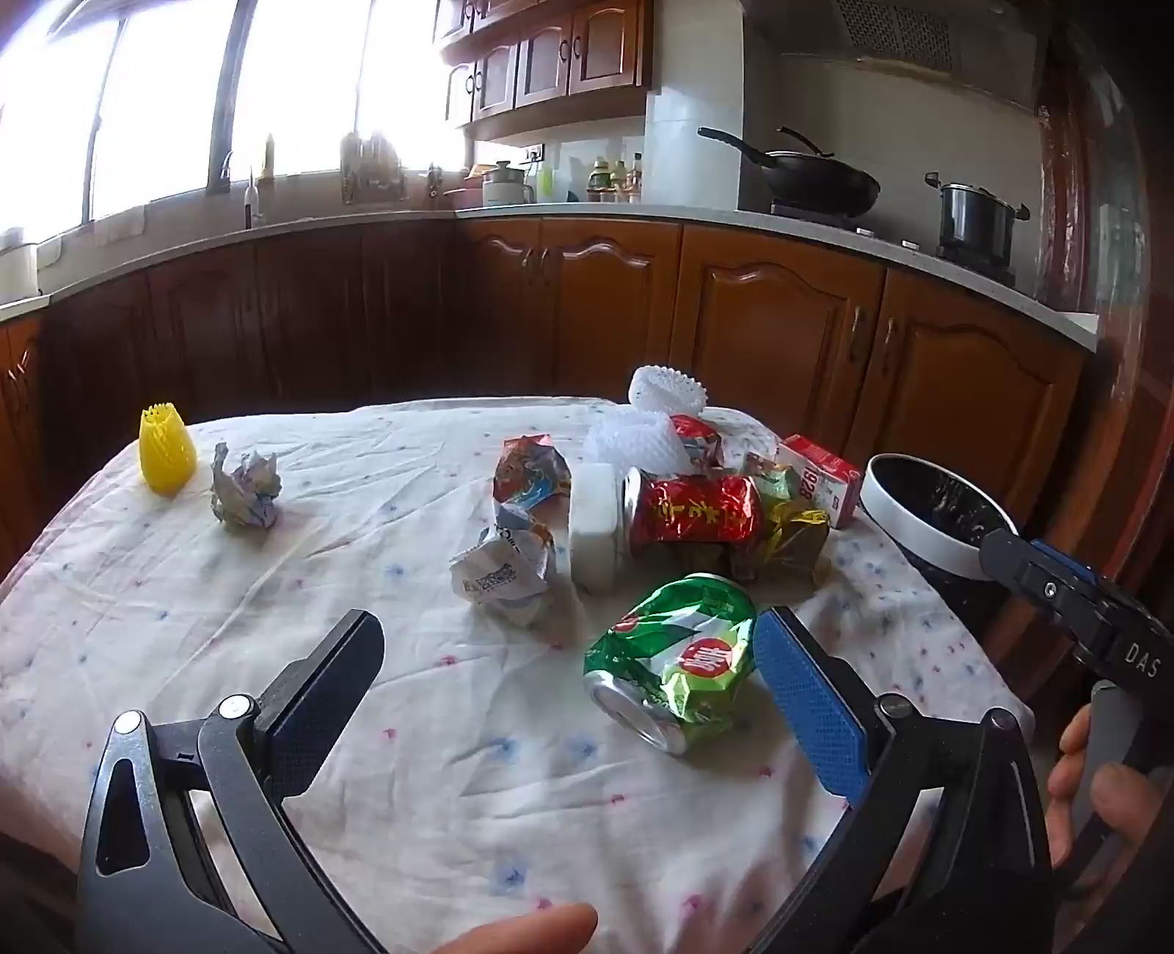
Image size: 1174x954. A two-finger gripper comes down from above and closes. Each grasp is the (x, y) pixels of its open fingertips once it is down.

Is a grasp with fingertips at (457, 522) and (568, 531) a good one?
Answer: No

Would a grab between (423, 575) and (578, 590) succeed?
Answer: Yes

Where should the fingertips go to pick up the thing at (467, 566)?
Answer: [[440, 568], [564, 577]]

